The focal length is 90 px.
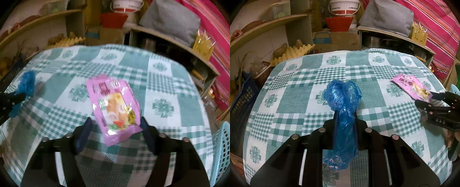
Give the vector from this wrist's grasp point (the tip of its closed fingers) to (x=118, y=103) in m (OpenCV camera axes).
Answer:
(0.004, -0.022, 0.004)

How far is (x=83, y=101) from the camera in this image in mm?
148

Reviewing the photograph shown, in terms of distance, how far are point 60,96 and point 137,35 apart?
0.705 m

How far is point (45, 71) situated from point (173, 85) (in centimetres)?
36.9

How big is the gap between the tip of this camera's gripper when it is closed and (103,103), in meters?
0.029

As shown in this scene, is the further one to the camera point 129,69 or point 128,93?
point 129,69

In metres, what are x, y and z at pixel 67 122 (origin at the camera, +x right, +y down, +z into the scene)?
(-0.075, 0.044, 0.120)

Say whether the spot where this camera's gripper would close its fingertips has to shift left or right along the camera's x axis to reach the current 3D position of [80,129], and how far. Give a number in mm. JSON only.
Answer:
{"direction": "left", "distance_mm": 38}

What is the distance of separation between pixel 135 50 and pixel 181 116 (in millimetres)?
244

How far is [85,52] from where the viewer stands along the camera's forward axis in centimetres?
26.4

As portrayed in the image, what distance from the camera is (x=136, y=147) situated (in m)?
0.103

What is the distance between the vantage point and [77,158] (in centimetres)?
8.6

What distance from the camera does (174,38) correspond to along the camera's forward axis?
17.15 inches

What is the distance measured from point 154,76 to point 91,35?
613 mm

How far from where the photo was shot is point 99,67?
217mm

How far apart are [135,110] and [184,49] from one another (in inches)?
22.64

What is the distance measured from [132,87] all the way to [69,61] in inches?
8.12

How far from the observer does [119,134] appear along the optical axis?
0.341ft

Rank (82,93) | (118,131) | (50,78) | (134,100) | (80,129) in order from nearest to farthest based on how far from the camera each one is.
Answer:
(80,129) → (118,131) → (134,100) → (82,93) → (50,78)

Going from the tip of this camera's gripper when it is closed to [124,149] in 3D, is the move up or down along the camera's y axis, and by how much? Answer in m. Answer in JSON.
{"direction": "down", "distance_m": 0.037}

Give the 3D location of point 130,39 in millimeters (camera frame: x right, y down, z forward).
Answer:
(114, -408, 563)

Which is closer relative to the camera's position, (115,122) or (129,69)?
(115,122)

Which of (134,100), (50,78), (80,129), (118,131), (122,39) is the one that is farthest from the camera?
(122,39)

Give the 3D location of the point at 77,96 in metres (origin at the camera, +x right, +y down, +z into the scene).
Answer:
(-0.070, 0.005, 0.153)

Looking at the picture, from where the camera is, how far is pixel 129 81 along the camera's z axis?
0.618 feet

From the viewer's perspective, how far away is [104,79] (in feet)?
0.556

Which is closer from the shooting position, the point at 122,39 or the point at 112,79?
the point at 112,79
